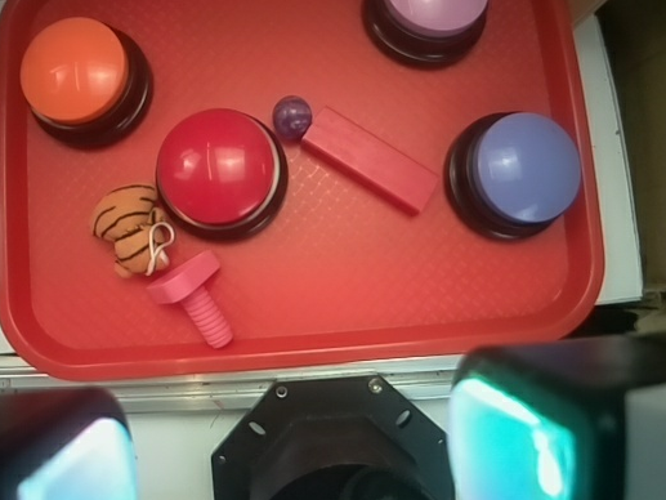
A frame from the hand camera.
Prompt: So how far away from us is the red block near (370, 160) in this picture? Use a full sentence.
Response: Along the camera's viewing axis, the red block near (370, 160) is 11.1 inches out.

Prompt: Find the distance between the red button near (218, 170) and the camera. Use a full sentence.
Response: The estimated depth of the red button near (218, 170) from the camera is 9.8 inches.

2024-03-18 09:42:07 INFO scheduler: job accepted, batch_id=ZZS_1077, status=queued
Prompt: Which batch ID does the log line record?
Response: ZZS_1077

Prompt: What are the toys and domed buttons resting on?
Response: They are resting on a red tray with a textured surface.

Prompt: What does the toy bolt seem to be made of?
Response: Pink plastic

Prompt: Along the viewing direction, how far away is the tiger near (132, 226)? Use a full sentence.
Response: Looking through the camera, the tiger near (132, 226) is about 9.8 inches away.

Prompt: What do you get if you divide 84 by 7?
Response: 12

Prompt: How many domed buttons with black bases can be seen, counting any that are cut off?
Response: There are four domed buttons.

Prompt: is the ball near (291, 115) closer than 4.8 inches to the camera
(Y/N)
Response: N.

